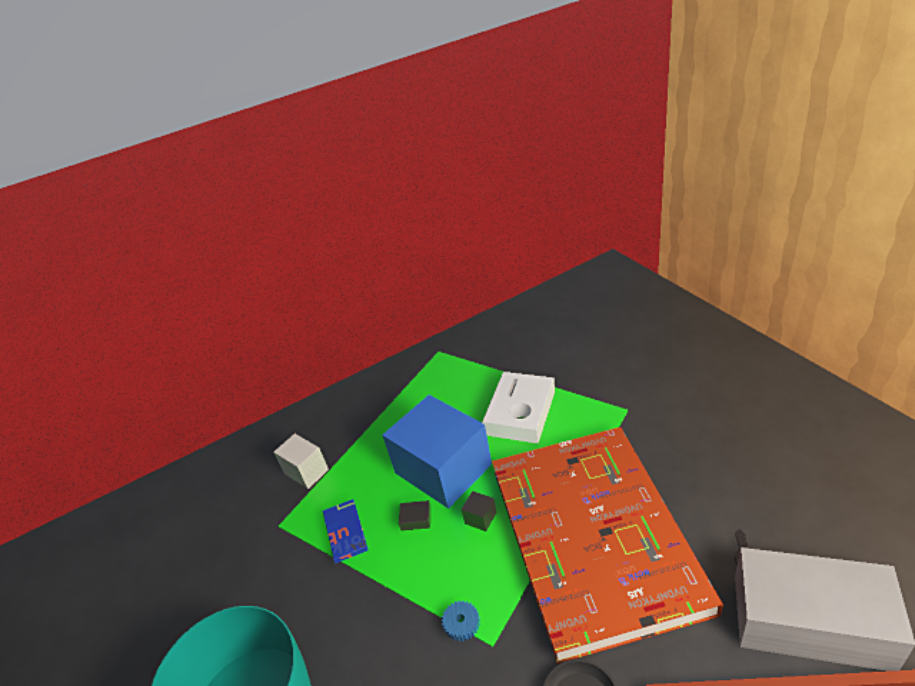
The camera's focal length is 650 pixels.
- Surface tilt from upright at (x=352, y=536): 90°
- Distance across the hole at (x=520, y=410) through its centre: 0.9 inches
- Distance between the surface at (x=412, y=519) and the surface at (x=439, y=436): 3.2 inches
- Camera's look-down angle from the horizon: 39°
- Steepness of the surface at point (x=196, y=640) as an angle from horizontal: 87°
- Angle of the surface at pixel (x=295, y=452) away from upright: 90°
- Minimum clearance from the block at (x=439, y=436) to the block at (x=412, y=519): 0.4 inches
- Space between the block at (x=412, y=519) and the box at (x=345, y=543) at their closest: 1.3 inches
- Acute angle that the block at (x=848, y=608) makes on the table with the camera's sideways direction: 14°
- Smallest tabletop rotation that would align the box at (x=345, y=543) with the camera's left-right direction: 70°
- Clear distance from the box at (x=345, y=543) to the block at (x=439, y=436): 2.0 inches
